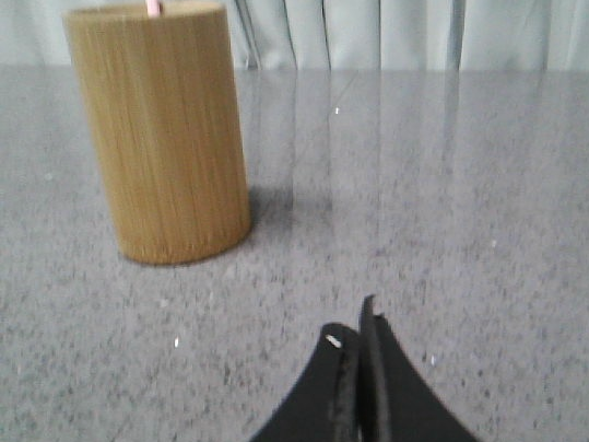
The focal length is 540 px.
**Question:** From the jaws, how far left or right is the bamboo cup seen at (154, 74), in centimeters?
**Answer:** left by 10 centimeters

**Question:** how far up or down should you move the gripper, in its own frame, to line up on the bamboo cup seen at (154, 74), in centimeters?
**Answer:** up by 4 centimeters

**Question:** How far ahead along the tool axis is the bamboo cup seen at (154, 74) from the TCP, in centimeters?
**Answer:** 17 centimeters

